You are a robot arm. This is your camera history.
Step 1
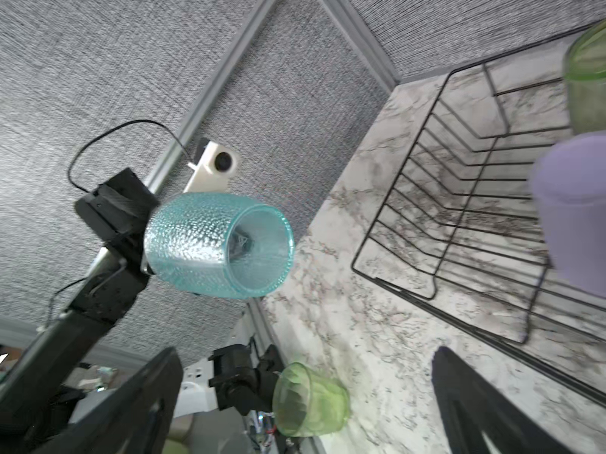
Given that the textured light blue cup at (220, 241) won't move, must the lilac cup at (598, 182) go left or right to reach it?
left
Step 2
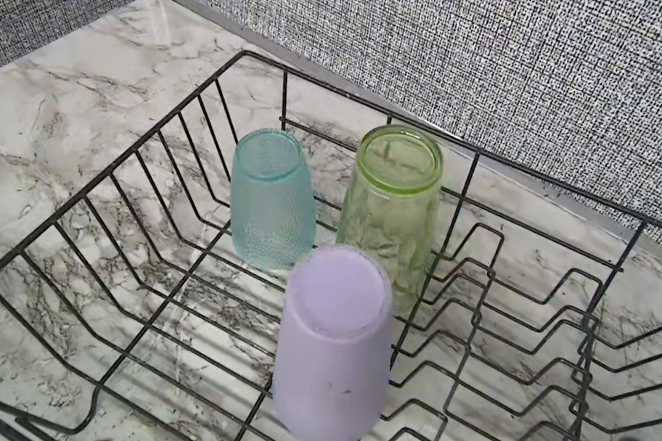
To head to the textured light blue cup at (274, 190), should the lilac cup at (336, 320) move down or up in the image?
up
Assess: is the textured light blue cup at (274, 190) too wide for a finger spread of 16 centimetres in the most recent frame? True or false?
false
